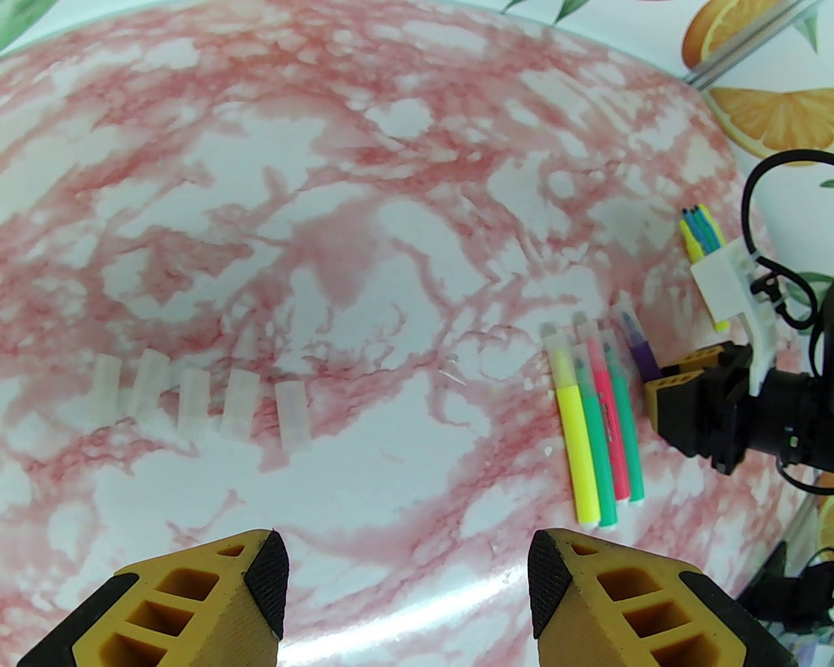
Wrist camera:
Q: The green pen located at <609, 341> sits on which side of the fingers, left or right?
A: I'd say right.
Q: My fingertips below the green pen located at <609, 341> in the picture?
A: Yep.
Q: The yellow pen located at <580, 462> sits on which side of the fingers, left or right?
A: I'd say right.
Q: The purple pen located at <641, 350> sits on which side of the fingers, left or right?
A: I'd say right.
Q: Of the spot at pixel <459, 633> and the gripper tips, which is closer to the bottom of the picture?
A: The spot at pixel <459, 633> is nearer the bottom of the picture than the gripper tips.
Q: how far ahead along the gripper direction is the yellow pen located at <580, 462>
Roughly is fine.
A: It's 13 centimetres.
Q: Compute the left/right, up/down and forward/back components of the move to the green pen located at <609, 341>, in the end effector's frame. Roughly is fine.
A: The TCP reaches the green pen located at <609, 341> after a tool-frame translation of 16 centimetres to the right, 5 centimetres down and 19 centimetres forward.
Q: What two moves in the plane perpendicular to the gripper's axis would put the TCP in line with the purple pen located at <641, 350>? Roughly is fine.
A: To center the purple pen located at <641, 350> on the tool axis, the gripper moves 20 centimetres to the right and 7 centimetres down.
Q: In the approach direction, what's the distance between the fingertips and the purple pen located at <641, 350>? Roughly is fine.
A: The purple pen located at <641, 350> is 20 centimetres ahead.
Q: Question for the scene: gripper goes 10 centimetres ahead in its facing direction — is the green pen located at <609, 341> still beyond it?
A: yep
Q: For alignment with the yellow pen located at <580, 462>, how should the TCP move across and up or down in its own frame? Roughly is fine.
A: The alignment correction needed for the yellow pen located at <580, 462> in the gripper's own frame is 12 centimetres to the right and 11 centimetres down.
